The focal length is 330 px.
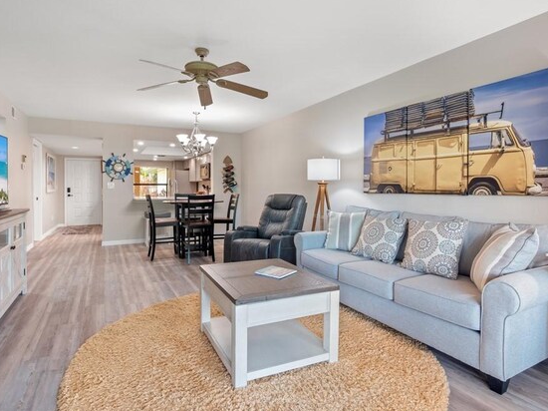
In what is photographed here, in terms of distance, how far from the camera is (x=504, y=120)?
8.43 ft

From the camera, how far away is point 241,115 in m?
5.45

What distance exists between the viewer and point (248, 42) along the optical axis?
2739 mm

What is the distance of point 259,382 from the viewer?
187cm

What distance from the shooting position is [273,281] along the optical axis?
2.09m

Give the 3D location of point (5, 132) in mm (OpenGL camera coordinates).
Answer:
(-3715, 1014, -4345)

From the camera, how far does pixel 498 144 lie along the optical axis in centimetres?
261

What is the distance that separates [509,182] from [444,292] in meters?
1.11

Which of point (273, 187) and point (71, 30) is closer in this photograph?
point (71, 30)

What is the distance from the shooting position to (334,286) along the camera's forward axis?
2040 mm

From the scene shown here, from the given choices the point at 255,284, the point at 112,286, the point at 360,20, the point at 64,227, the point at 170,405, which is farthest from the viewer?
the point at 64,227

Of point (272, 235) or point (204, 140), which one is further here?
point (204, 140)

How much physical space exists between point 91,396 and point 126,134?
215 inches

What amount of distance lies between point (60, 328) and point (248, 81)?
3.02m

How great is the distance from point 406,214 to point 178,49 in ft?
8.38

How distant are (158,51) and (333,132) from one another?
8.03ft

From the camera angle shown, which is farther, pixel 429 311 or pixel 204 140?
pixel 204 140

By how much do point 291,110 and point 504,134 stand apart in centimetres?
315

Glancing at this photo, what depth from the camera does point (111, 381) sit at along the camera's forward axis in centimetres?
183

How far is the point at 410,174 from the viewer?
10.9ft

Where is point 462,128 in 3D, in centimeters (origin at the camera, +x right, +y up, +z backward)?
(160, 66, -285)

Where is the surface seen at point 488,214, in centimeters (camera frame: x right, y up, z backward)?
(174, -7, -274)

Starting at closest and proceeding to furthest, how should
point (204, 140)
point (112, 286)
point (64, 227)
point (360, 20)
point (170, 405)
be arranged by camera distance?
1. point (170, 405)
2. point (360, 20)
3. point (112, 286)
4. point (204, 140)
5. point (64, 227)
